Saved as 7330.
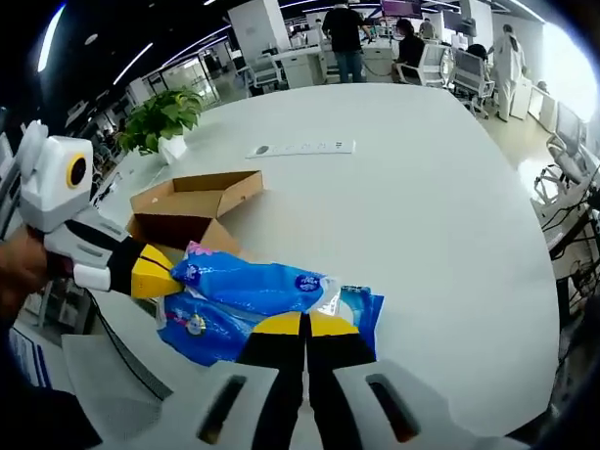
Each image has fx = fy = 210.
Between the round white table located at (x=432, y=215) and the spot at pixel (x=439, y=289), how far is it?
131 millimetres
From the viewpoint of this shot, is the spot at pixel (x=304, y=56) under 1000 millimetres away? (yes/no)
No
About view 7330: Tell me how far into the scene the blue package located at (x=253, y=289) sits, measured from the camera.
128 millimetres
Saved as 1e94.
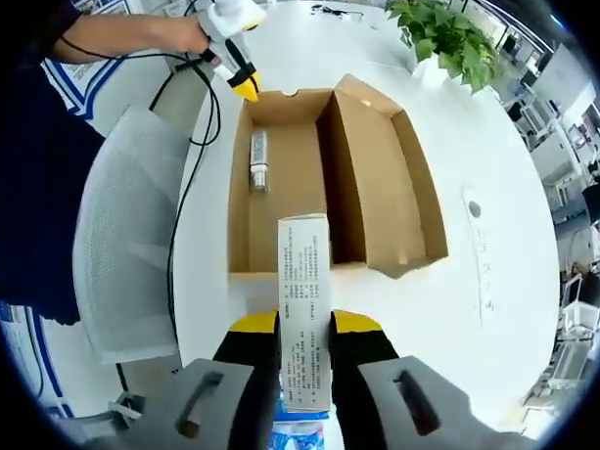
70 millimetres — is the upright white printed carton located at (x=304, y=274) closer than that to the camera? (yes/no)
No
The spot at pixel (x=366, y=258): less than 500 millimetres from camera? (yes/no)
Yes
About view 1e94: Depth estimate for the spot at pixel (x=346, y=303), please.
285 millimetres
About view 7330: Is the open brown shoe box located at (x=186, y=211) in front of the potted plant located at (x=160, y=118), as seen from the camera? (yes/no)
Yes
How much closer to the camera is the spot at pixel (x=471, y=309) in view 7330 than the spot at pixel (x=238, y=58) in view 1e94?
44 millimetres
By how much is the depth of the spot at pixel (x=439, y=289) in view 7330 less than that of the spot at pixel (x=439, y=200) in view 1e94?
106 millimetres
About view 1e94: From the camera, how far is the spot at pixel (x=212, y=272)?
297 millimetres
